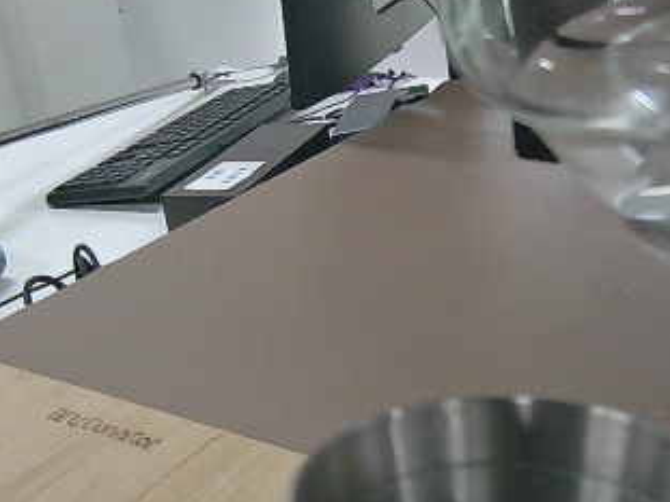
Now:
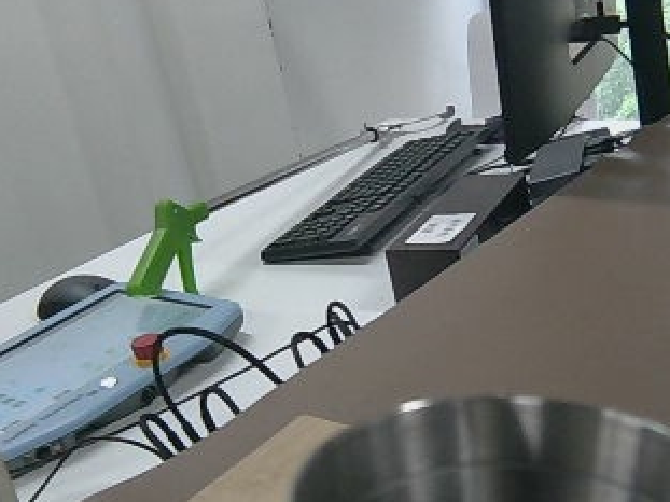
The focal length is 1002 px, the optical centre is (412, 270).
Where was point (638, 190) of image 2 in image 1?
[431, 144]
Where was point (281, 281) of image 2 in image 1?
[59, 225]
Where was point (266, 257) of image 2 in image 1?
[51, 201]
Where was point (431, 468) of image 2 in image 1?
moved
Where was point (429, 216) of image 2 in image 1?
[218, 163]
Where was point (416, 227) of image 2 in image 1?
[203, 173]
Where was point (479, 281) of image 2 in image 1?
[231, 228]
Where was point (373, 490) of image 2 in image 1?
moved
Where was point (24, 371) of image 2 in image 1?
out of view
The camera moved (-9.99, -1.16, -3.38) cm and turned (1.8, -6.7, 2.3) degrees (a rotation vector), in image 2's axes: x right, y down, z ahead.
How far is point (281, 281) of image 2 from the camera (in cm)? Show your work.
In image 1: (59, 225)
Lens distortion: small
With the camera's turn undone = (59, 225) rotated by (-1.8, 6.7, -2.3) degrees = (185, 269)
Parallax in x = 185 - 281 = -96 px
Pixels from centre = 185 - 412 = -227 px
Depth = (focal length * move right - pixels from centre * move ahead) / parallax = (1002 * (-9.99) - (-227) * (-3.38)) / (-96) = (-10009.98 - 767.26) / (-96) = -10777.24 / (-96) = 112.3 cm
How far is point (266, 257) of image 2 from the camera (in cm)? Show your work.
In image 1: (51, 201)
Lens distortion: small
With the camera's turn undone = (51, 201) rotated by (-1.8, 6.7, -2.3) degrees = (177, 246)
Parallax in x = 177 - 266 = -89 px
Pixels from centre = 177 - 412 = -235 px
Depth = (focal length * move right - pixels from centre * move ahead) / parallax = (1002 * (-9.99) - (-235) * (-3.38)) / (-89) = (-10009.98 - 794.3) / (-89) = -10804.28 / (-89) = 121.4 cm
